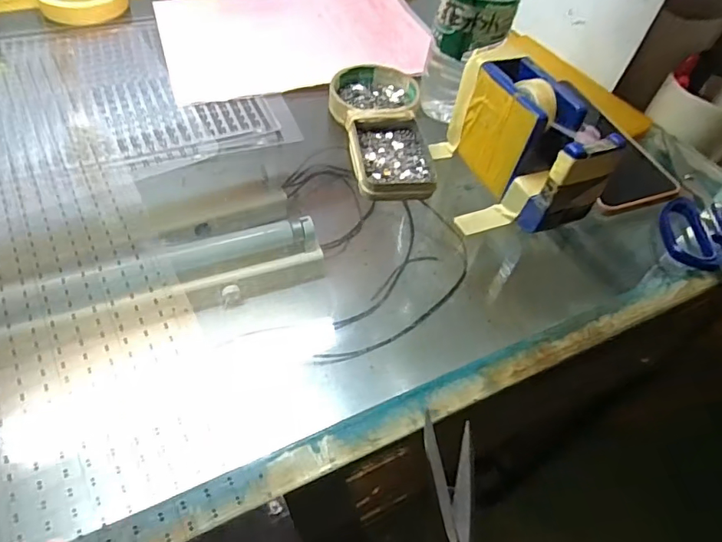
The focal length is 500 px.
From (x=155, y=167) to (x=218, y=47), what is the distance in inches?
8.11

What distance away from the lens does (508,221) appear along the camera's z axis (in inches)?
15.80

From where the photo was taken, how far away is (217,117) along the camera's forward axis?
0.448 metres

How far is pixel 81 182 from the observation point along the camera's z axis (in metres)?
0.373

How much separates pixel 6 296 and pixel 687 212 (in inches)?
19.95

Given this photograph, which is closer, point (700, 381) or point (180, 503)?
point (180, 503)

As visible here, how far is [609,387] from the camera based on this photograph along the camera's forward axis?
3.158 ft

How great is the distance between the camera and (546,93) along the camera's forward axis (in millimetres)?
368

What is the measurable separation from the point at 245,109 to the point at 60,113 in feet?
0.532

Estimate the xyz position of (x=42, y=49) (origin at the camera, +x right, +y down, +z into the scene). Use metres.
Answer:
(-0.330, -0.229, 0.492)

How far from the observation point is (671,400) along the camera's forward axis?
2.877 feet

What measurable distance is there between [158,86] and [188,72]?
38 mm

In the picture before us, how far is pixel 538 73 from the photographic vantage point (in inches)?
15.41

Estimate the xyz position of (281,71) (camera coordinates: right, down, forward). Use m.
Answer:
(-0.082, -0.205, 0.509)

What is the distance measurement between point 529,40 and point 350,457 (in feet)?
1.727

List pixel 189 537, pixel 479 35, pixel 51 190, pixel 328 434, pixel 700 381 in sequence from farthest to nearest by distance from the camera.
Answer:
pixel 700 381
pixel 479 35
pixel 51 190
pixel 328 434
pixel 189 537

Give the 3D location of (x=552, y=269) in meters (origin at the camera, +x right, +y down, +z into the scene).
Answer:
(0.223, -0.001, 0.608)

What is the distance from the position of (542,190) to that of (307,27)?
14.43 inches

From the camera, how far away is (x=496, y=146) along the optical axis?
39.8 centimetres

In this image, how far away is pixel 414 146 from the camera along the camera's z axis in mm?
441

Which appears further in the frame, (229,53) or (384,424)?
(229,53)

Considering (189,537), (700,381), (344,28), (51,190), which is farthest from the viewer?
(700,381)

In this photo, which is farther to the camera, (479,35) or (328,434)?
(479,35)
